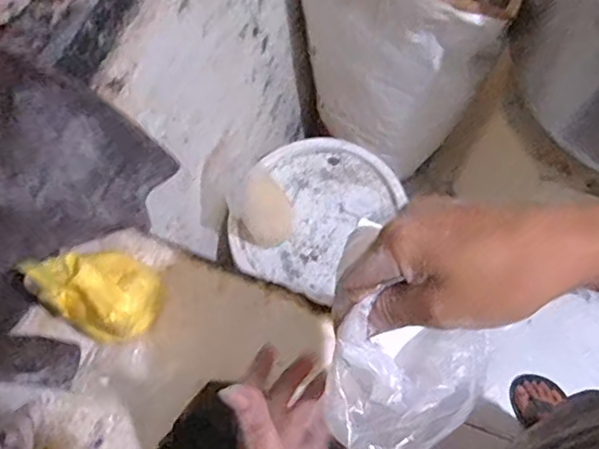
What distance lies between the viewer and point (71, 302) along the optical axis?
0.51 metres

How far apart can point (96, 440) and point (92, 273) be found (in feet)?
0.52

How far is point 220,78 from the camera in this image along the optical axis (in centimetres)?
81.3

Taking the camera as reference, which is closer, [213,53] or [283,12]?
[213,53]

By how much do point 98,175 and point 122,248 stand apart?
0.09 metres

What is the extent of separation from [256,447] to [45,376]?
0.30 m

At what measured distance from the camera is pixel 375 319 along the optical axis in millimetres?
264

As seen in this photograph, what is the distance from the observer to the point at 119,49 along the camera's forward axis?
0.62 m

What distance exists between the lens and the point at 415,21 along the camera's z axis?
71.9cm

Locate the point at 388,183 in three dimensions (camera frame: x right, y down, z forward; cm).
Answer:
(16.0, -7.2, 94.6)

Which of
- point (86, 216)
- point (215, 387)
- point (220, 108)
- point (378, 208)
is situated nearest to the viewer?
point (215, 387)

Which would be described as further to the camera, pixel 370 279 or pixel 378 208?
pixel 378 208

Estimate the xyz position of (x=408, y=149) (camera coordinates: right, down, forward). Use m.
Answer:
(0.206, -0.138, 0.993)

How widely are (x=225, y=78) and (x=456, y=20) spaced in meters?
0.34

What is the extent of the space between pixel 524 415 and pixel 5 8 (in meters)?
1.11

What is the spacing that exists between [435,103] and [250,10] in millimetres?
316

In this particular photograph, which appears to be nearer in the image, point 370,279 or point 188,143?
point 370,279

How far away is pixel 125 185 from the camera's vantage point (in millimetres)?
630

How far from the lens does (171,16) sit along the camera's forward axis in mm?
664

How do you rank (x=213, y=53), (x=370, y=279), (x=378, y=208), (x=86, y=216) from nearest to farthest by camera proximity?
(x=370, y=279) < (x=86, y=216) < (x=213, y=53) < (x=378, y=208)

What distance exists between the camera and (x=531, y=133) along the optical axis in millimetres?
855

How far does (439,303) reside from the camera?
9.08 inches

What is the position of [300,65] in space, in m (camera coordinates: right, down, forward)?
(0.008, -0.311, 1.083)
